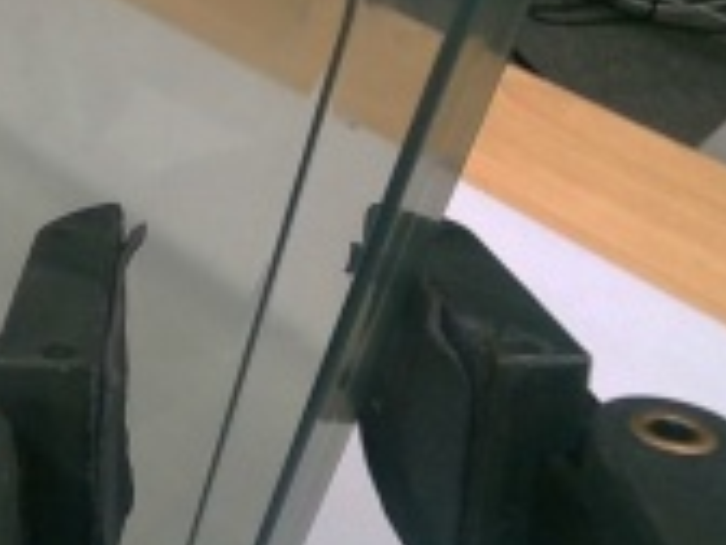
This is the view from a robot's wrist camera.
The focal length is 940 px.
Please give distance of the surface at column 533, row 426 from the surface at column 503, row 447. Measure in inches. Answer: 0.1 inches
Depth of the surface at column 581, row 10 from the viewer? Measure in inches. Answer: 68.5 inches
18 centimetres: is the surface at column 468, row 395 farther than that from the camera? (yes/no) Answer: no
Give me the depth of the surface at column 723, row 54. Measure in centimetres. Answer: 170.7 centimetres
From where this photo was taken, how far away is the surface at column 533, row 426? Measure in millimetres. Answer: 77 millimetres
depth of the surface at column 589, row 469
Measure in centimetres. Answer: 7.3 centimetres
